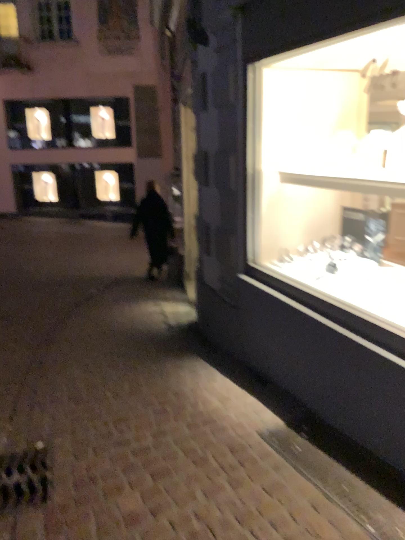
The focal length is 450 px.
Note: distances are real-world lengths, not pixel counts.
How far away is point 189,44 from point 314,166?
4.58 ft

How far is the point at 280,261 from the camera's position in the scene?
3.08 meters

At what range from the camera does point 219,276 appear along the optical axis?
3.37 meters

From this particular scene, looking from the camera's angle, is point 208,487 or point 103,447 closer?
point 208,487

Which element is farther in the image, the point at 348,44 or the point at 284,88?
the point at 284,88

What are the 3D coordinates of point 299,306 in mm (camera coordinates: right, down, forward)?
(536, 229, 2477)

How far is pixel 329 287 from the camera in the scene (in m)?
2.47

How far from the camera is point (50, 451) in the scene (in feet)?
7.33

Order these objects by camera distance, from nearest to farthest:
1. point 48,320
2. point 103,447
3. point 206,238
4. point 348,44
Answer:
1. point 103,447
2. point 348,44
3. point 206,238
4. point 48,320

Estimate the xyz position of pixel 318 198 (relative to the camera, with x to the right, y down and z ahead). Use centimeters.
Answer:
(85, -48, 328)

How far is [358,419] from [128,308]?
3.00m

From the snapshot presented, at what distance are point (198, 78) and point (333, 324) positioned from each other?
208 centimetres

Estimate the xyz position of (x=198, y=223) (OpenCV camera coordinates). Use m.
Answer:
(-0.03, -0.32, 3.59)

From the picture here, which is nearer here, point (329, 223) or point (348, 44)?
point (348, 44)

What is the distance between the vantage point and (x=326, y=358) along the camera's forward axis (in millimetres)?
2256

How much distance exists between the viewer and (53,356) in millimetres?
3424

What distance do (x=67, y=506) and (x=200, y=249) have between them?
2166 mm

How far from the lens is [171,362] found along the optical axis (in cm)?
321

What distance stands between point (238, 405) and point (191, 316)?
188cm

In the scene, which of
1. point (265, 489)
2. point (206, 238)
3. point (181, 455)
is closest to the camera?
point (265, 489)

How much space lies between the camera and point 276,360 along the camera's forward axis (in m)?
2.72

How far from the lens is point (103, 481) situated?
1.96 m

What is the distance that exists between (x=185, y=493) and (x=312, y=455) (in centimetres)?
61
